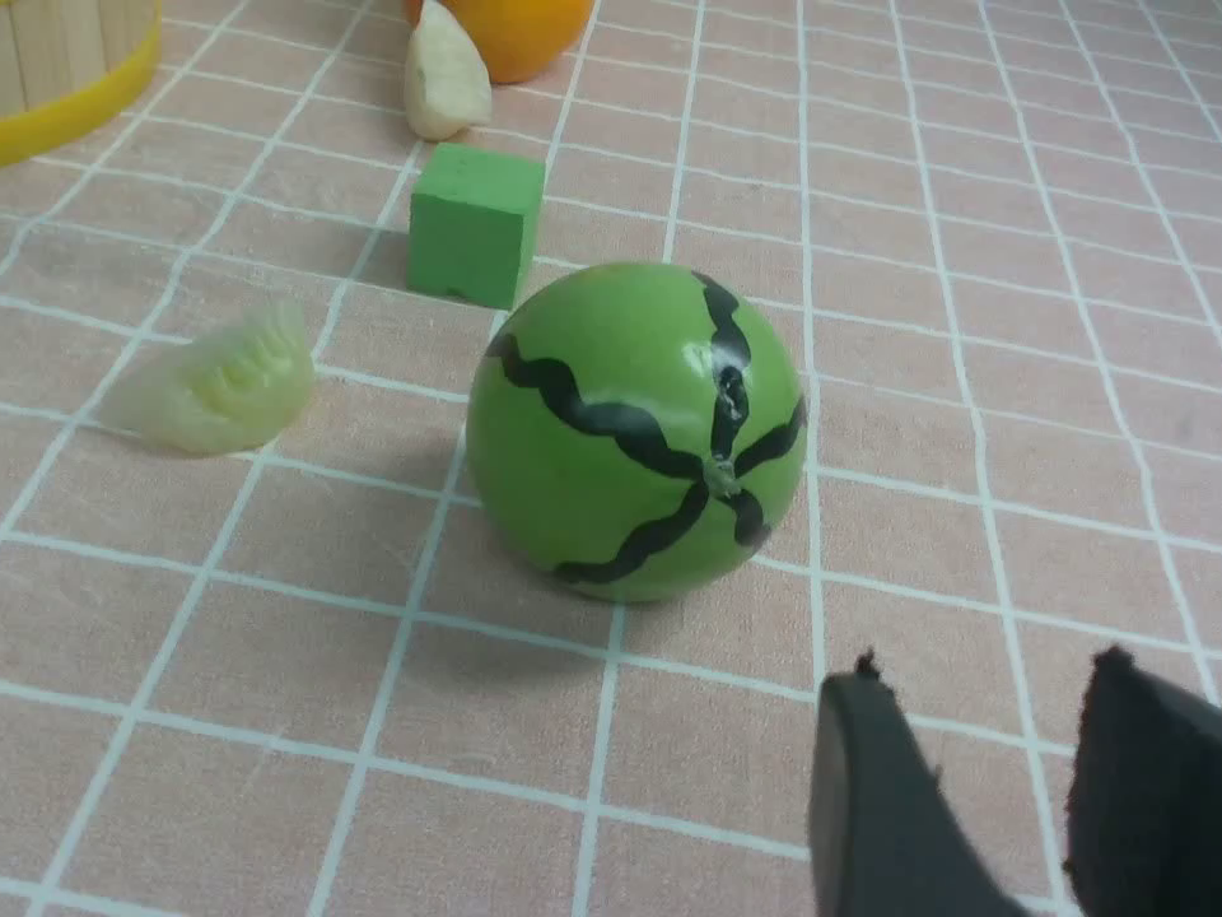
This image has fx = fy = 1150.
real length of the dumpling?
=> around 5.2 cm
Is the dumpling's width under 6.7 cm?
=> yes
